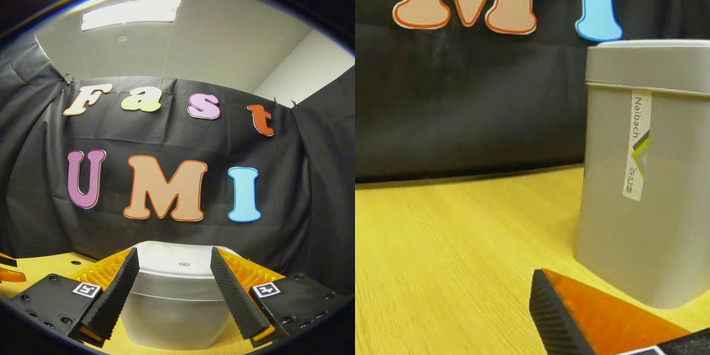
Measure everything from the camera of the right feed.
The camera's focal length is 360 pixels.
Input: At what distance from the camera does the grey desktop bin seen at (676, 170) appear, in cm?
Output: It's roughly 30.4 cm from the lens.
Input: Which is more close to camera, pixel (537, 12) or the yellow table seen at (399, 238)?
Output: The yellow table seen at (399, 238) is nearer the lens.
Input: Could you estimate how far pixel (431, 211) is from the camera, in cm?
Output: Somewhere near 53.3 cm.
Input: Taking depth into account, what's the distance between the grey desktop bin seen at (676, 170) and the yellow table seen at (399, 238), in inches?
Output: That's roughly 13.4 in.
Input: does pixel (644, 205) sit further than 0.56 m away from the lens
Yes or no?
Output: No.
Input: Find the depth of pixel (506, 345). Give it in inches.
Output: It's about 11.0 in away.
